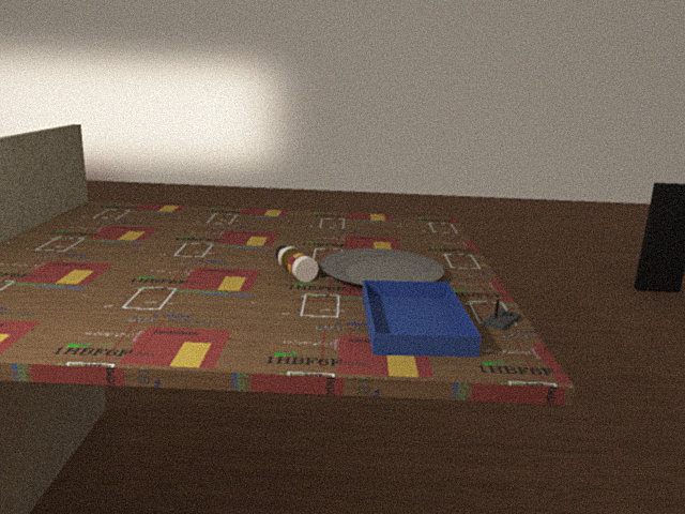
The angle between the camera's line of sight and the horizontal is 17°.
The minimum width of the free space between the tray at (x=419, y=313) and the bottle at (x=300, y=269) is 11.1 cm.
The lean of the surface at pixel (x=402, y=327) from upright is 90°.
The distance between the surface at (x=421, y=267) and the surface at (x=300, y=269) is 24.9 cm.
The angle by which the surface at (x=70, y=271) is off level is 0°.
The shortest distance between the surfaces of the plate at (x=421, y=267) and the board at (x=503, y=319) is 13.6 cm.
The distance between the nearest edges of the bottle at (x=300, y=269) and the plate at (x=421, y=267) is 1.1 cm.
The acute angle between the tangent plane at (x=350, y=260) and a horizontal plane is 15°.
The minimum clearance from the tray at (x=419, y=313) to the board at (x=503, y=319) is 3.6 cm.
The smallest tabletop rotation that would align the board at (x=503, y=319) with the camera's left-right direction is 52°.
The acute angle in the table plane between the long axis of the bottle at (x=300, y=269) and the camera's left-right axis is 62°.
